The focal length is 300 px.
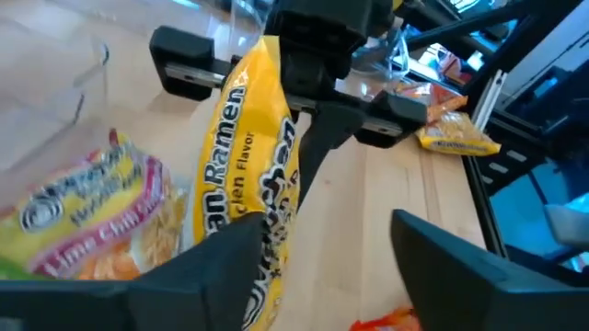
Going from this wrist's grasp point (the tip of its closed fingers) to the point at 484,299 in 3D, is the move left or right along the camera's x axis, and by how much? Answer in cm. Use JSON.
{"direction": "right", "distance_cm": 2.8}

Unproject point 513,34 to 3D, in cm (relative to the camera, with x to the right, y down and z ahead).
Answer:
(37.0, -22.9, 50.3)

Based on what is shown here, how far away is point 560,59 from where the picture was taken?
110.84 inches

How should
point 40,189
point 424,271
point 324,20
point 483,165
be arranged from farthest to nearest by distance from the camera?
point 483,165, point 40,189, point 324,20, point 424,271

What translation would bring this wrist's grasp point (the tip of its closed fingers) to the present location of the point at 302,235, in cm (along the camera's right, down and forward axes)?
(-0.5, 5.2, 20.3)

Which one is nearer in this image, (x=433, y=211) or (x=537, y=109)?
(x=433, y=211)

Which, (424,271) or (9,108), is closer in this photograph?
(424,271)

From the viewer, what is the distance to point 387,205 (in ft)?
1.269

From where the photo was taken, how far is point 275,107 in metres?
0.108

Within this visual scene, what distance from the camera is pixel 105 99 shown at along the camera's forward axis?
33.0 cm

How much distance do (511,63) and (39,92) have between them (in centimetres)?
69.7

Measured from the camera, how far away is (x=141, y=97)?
351 millimetres

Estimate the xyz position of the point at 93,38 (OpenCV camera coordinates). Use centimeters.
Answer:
(-26.6, -17.0, 38.5)

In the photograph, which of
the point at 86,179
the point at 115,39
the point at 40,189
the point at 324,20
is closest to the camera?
the point at 324,20

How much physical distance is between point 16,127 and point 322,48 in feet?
0.969

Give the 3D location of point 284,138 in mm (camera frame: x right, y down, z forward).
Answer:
(-4, -11, 110)

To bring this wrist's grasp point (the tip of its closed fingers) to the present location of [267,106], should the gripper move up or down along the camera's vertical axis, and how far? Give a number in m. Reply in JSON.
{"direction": "up", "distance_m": 0.041}

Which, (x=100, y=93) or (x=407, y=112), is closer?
(x=407, y=112)

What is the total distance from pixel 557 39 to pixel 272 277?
380.4 cm

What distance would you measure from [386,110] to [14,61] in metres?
0.394

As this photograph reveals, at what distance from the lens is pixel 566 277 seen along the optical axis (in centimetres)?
61.5

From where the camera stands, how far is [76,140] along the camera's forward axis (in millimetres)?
229

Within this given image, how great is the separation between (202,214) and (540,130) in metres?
0.820

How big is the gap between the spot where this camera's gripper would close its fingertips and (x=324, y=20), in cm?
10.8

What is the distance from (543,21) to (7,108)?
716 millimetres

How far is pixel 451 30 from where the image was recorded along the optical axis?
516mm

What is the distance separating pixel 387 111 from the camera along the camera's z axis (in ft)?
0.654
